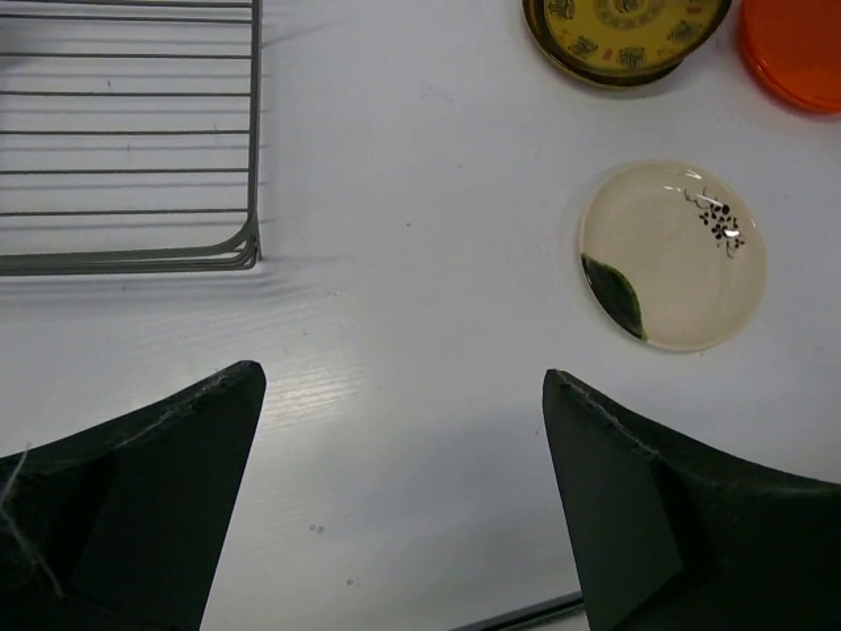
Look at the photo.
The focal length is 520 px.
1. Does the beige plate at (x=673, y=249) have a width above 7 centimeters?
Yes.
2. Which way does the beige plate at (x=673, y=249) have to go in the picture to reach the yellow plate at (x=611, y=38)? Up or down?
up
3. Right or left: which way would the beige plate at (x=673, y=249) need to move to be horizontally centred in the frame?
left
